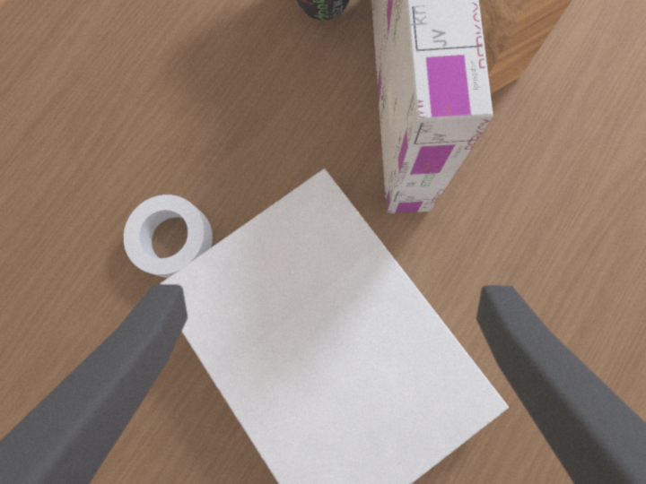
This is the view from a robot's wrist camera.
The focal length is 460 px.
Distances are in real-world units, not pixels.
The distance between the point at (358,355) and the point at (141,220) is 0.163 m.
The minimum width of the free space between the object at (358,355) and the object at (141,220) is 0.004 m.
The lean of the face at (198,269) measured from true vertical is 90 degrees.
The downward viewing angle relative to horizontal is 78 degrees.
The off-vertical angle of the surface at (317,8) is 14 degrees.
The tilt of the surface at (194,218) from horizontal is 1 degree.
